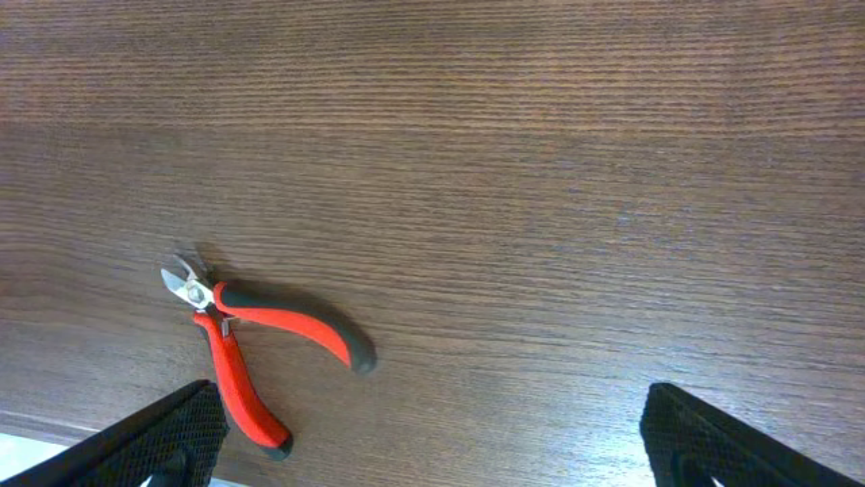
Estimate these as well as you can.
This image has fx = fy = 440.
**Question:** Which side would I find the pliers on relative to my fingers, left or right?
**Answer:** left

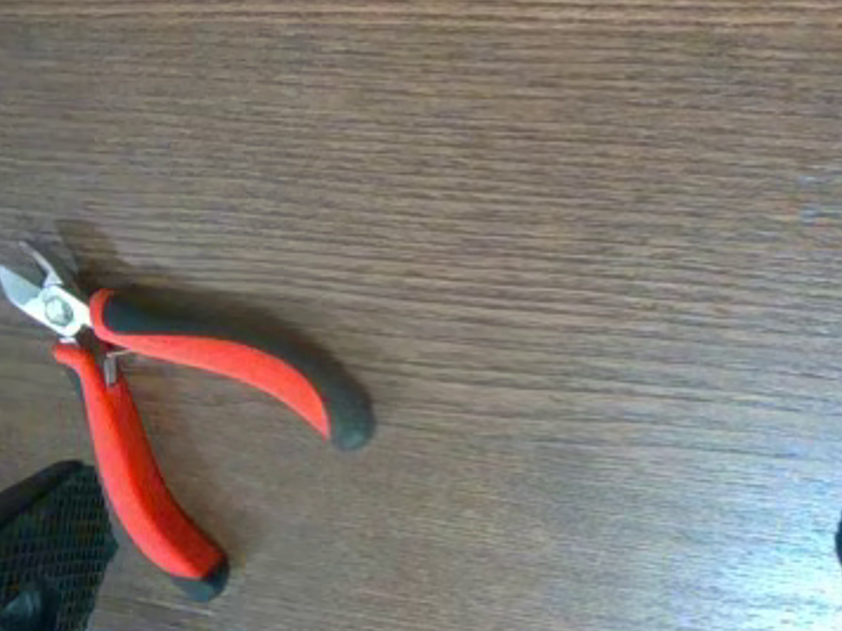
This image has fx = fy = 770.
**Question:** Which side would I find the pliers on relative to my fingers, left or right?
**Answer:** left

